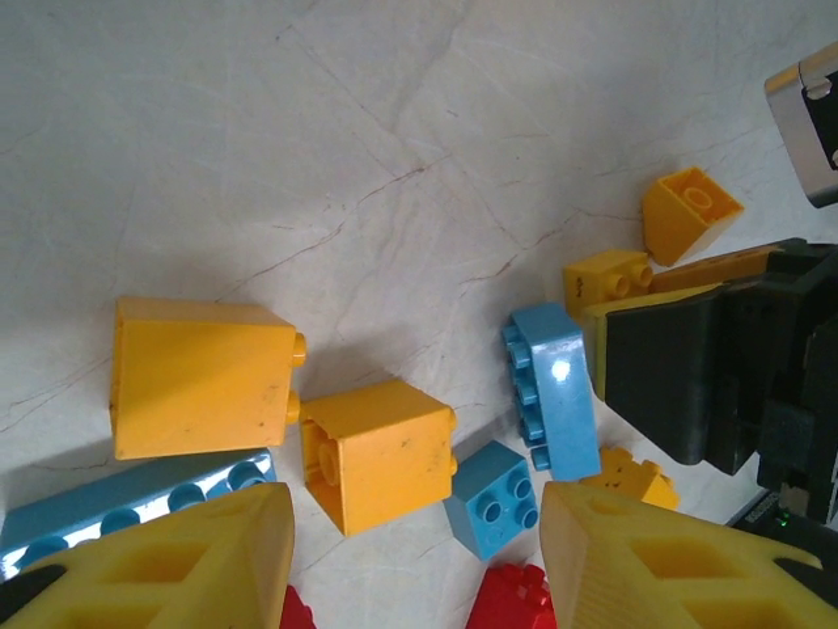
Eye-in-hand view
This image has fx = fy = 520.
Which of the two gets the larger horizontal pixel coordinate, the red block at (513, 596) or the yellow cube at (380, 461)?
the red block
The narrow blue brick at (152, 490) would vanish from the frame earliest under a pan in which direction, right or left?
right
Seen from behind a backlit sign showing this photo, does the yellow cube at (380, 461) appear to the right or left of the red block at (513, 596)?
right
After a horizontal mirror of the image, is the narrow blue brick at (152, 490) found to the right or left of the eight-stud blue brick at (542, 337)?
right
Turn the image upside down: which of the narrow blue brick at (152, 490) or the red block at (513, 596) would now appear lower?
the narrow blue brick
